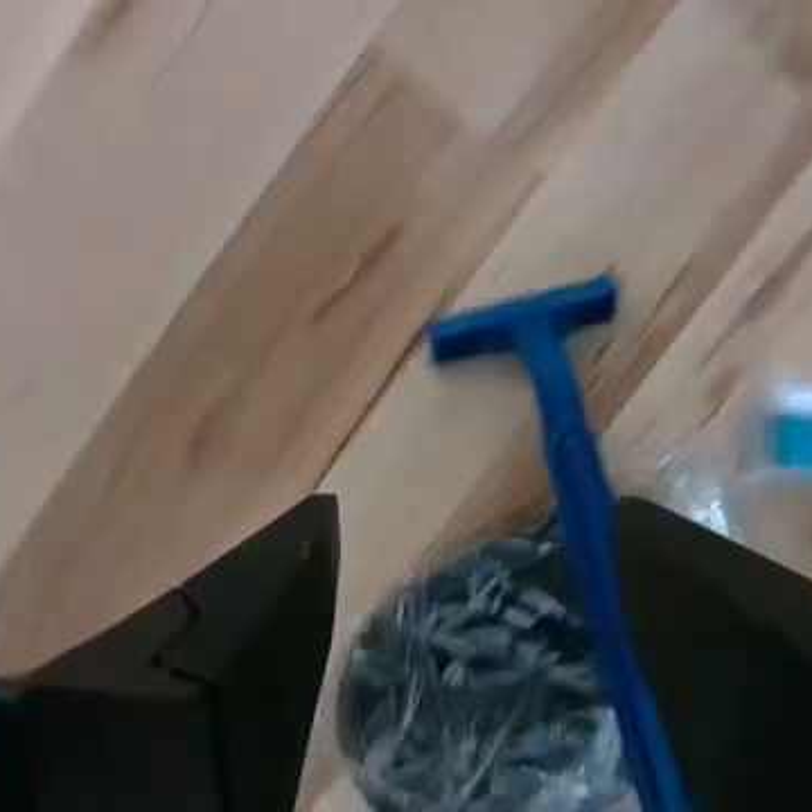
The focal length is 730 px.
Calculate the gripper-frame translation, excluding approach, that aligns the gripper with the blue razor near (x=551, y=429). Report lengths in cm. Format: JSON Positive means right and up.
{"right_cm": 1.7, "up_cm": 0.4}

